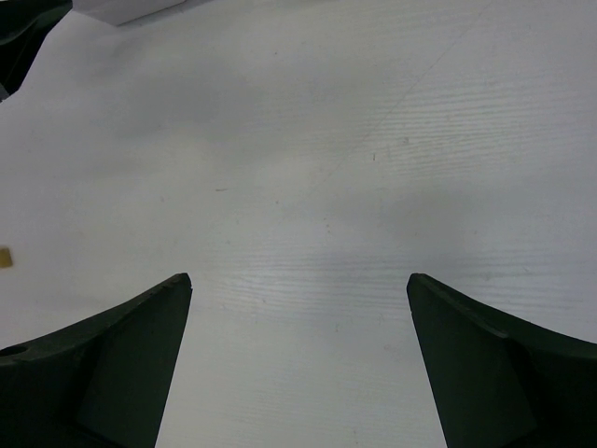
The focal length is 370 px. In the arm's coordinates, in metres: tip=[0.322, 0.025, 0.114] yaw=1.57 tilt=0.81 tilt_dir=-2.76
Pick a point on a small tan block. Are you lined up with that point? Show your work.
Small tan block: pixel (5, 252)
Spot straight below the gripper: (364, 240)
Gap right in the picture: about -0.409 m
Gap up in the picture: about -0.031 m
Picture right, in the arm's axes = (cos(yaw), sin(yaw)) = (cos(1.57), sin(1.57)) = (0.001, 1.000)
Picture up, in the arm's axes = (-sin(yaw), cos(yaw)) = (-1.000, 0.001)
Move = gap right * picture right + gap up * picture up = -0.409 * (0.001, 1.000) + (-0.031) * (-1.000, 0.001) = (0.031, -0.409) m
Goal = tip + move = (0.322, 0.025) + (0.031, -0.409) = (0.353, -0.384) m
Length of the move = sqrt(0.031^2 + (-0.409)^2) = 0.410 m
Lined up (within 0.02 m)? 0.410 >= 0.02, so no
